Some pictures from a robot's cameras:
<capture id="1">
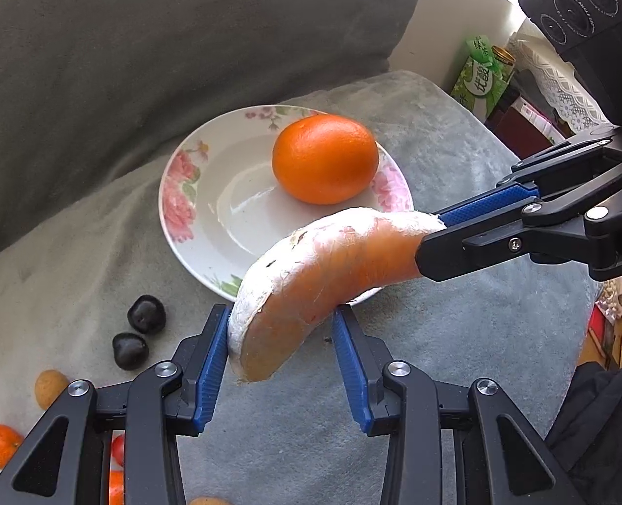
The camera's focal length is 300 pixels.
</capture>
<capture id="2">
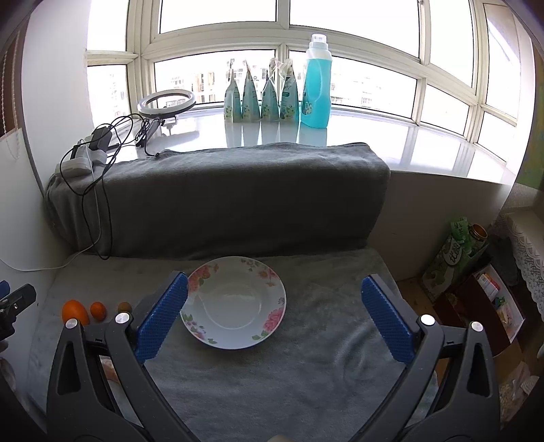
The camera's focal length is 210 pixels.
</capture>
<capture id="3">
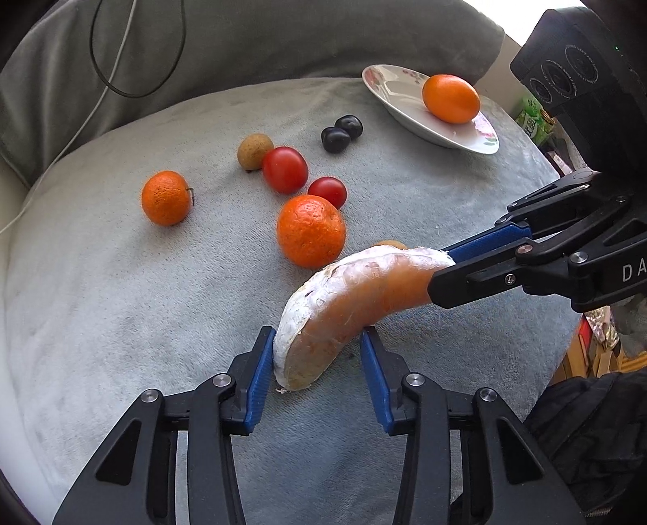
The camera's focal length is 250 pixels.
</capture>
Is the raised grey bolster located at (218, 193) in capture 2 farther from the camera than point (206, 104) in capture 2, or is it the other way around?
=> Point (206, 104) in capture 2.
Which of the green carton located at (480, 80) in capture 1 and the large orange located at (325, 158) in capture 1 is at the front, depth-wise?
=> The large orange.
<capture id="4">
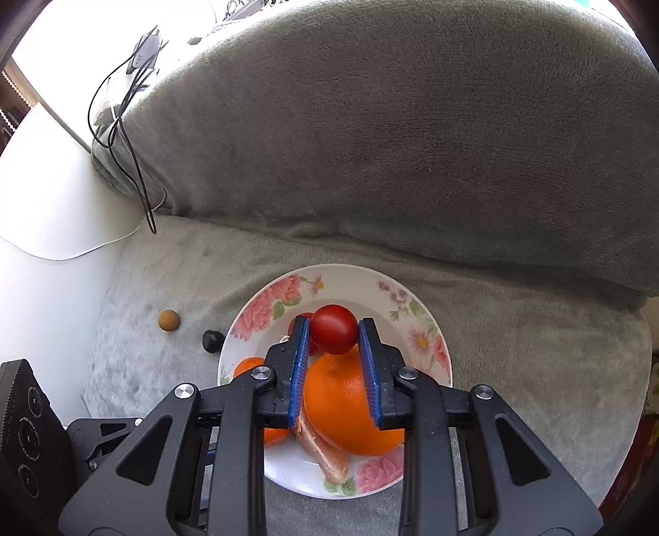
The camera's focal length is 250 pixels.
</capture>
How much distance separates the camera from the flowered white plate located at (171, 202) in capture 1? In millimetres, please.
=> 180 mm.
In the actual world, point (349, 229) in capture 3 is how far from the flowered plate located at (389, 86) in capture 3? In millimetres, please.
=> 224 mm.
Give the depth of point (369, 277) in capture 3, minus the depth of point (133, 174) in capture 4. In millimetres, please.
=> -179 mm.
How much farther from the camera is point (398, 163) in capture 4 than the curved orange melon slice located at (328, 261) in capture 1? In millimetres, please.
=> 33 mm.
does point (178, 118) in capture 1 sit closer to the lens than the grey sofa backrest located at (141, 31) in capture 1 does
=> No.
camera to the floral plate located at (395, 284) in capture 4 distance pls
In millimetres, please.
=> 172 mm.
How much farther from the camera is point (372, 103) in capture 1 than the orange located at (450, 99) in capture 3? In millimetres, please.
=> 103 mm.
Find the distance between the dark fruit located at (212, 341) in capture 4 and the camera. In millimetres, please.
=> 221 mm.
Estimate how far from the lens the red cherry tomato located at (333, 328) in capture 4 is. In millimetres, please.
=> 114 mm.
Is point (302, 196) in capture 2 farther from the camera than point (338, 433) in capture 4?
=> Yes.
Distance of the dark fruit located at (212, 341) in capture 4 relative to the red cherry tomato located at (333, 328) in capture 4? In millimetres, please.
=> 165 mm.
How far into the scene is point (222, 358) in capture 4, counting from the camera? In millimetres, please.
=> 191 mm.
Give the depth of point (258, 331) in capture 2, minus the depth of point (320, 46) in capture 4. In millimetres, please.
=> 201 mm.
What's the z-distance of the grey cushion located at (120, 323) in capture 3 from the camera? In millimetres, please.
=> 113 mm.
